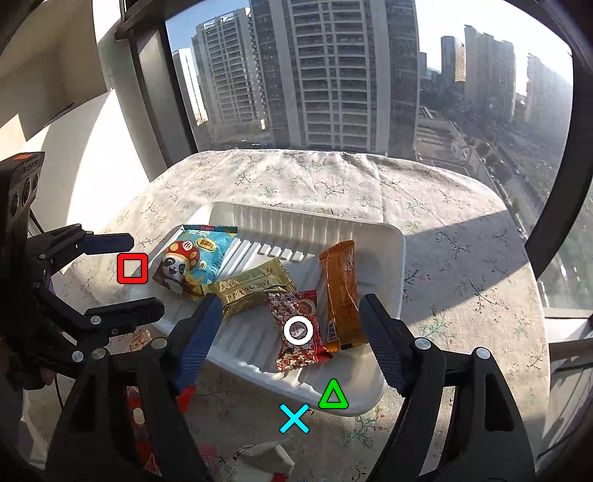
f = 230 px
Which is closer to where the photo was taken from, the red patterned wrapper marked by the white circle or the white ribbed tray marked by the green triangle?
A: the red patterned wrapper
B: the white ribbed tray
B: the white ribbed tray
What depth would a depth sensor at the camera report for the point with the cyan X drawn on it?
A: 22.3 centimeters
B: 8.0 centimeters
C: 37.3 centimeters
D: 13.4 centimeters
D: 13.4 centimeters
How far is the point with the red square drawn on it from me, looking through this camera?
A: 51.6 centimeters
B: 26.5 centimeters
B: 26.5 centimeters
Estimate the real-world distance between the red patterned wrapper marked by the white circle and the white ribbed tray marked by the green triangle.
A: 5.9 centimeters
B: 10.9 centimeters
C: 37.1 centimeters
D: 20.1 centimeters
A: 5.9 centimeters
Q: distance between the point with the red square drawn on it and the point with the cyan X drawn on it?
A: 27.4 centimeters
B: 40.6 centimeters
A: 27.4 centimeters
